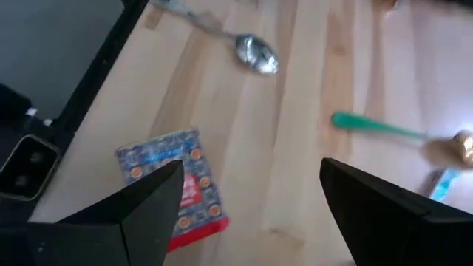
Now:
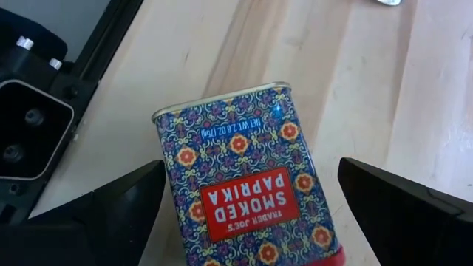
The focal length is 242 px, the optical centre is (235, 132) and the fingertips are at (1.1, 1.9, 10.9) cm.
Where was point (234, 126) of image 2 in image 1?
[164, 153]
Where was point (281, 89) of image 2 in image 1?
[191, 131]
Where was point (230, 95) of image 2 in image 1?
[162, 136]
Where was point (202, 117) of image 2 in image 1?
[145, 150]
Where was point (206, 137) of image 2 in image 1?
[148, 160]
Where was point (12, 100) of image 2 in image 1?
[23, 148]
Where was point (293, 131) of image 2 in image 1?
[197, 154]
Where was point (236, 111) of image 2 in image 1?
[164, 145]
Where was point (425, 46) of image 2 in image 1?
[293, 98]
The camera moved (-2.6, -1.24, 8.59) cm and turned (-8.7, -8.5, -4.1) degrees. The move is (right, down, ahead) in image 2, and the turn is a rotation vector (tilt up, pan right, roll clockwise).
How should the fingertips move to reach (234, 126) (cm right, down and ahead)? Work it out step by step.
Same point in image 1: (164, 153)
Lens distortion: small
Corrected for the turn = (164, 153) rotated by (8.7, 8.5, 4.1) degrees = (202, 112)
Shift in x = 202 − 234 = -32 px
Pixels from centre = 202 − 235 = -33 px
Depth = (focal length × move right − pixels from centre × move ahead) / shift = (242 × (-2.6) − (-33) × 8.59) / (-32) = (-629.2 − (-283.47)) / (-32) = -345.73 / (-32) = 10.8 cm
Right of the camera = (x − centre x) × depth / focal length = (234 − 235) × 10.8 / 242 = 0.0 cm
Down from the camera = (y − centre y) × depth / focal length = (126 − 132) × 10.8 / 242 = -0.3 cm
From the fingertips = (right, down, depth) − fingertips = (0.0, -0.3, 10.8) − (1.1, 1.9, 10.9) = (-1.1, -2.2, -0.1) cm
Would closing now pinch that exact spot? no
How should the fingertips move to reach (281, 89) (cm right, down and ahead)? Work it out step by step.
Same point in image 1: (191, 131)
Lens distortion: small
Corrected for the turn = (191, 131) rotated by (8.7, 8.5, 4.1) degrees = (229, 92)
Shift in x = 229 − 281 = -52 px
Pixels from centre = 229 − 235 = -6 px
Depth = (focal length × move right − pixels from centre × move ahead) / shift = (242 × (-2.6) − (-6) × 8.59) / (-52) = (-629.2 − (-51.54)) / (-52) = -577.66 / (-52) = 11.1 cm
Right of the camera = (x − centre x) × depth / focal length = (281 − 235) × 11.1 / 242 = 2.1 cm
Down from the camera = (y − centre y) × depth / focal length = (89 − 132) × 11.1 / 242 = -2.0 cm
From the fingertips = (right, down, depth) − fingertips = (2.1, -2.0, 11.1) − (1.1, 1.9, 10.9) = (1.0, -3.9, 0.2) cm
Would closing now pinch that exact spot? no
